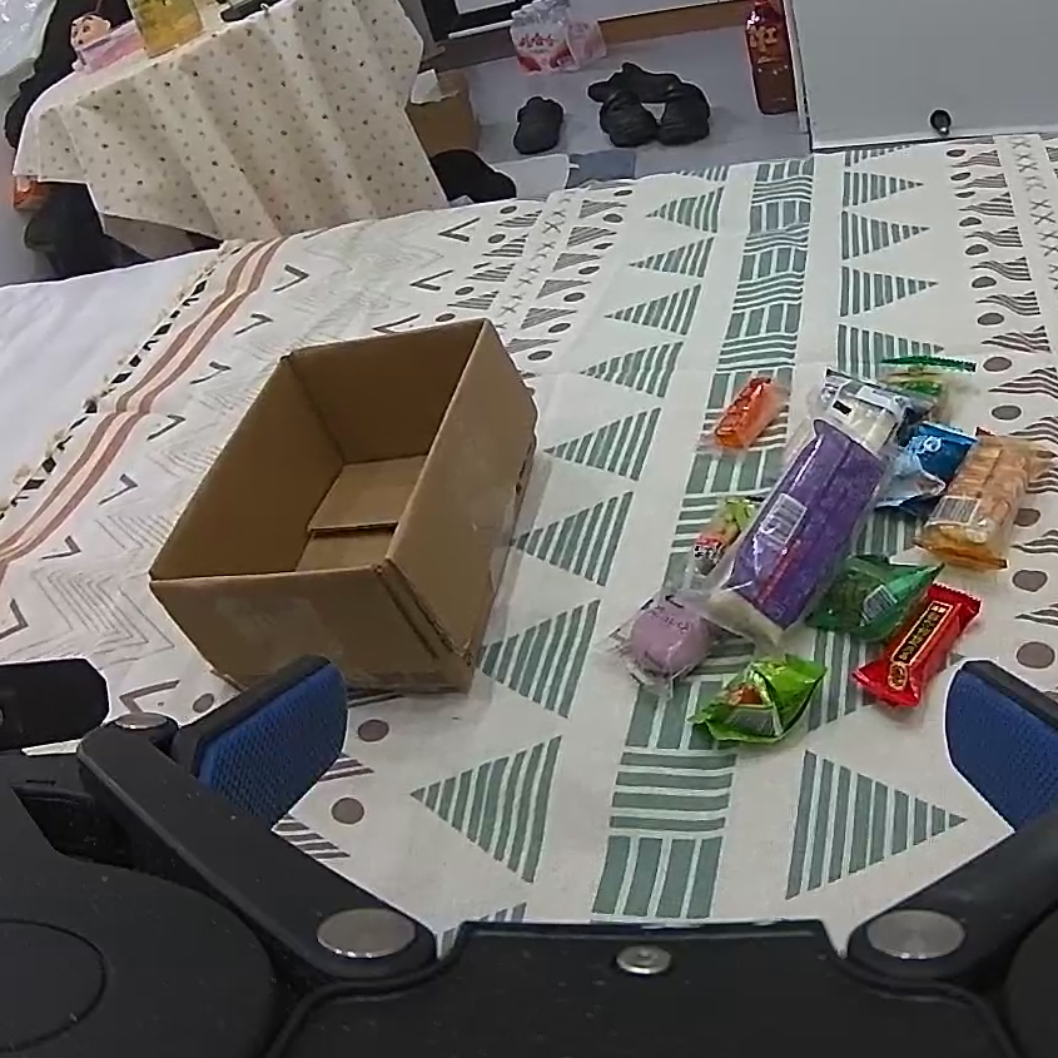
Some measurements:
Q: If the photo is rotated 90 degrees clockwise, which ends up farther left: the long purple pack or the green packet at (763,701)?
A) the green packet
B) the long purple pack
A: A) the green packet
Q: Suppose the wrist-camera picture is spun 180 degrees. Of the green packet at (763,701) or the long purple pack, which ends up closer to the image's top?
A) the long purple pack
B) the green packet
A: B) the green packet
Q: Suppose I mirror this picture across its horizontal axis. Would the red bar then appear on the left or right?
A) left
B) right
A: B) right
